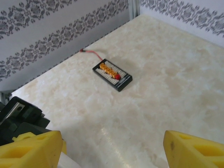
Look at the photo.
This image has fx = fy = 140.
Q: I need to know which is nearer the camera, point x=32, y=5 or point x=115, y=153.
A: point x=115, y=153
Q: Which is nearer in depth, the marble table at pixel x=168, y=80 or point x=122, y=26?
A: the marble table at pixel x=168, y=80
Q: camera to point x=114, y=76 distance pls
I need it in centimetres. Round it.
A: approx. 47 cm
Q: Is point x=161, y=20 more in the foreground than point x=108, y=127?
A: no
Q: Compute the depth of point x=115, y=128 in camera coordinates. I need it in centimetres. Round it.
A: approx. 39 cm
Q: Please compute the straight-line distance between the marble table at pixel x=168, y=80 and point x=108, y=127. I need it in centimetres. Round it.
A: approx. 24 cm
